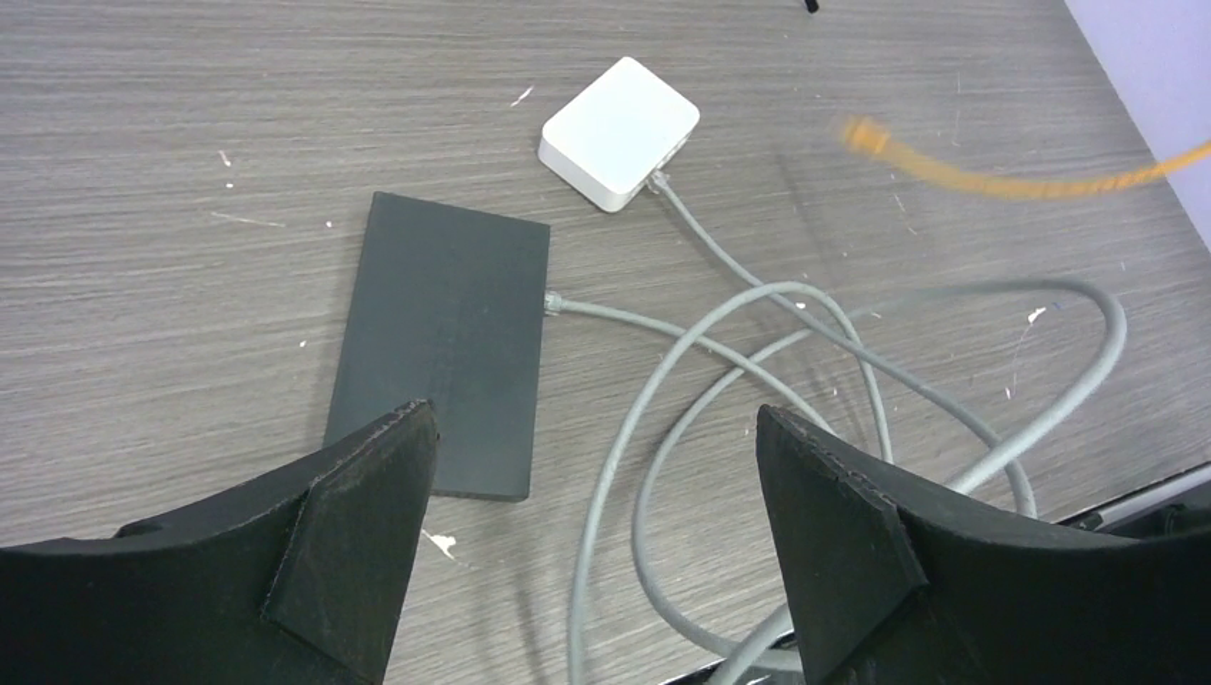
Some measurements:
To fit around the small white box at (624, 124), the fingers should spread 7 cm.
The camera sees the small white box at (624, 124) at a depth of 41 cm.
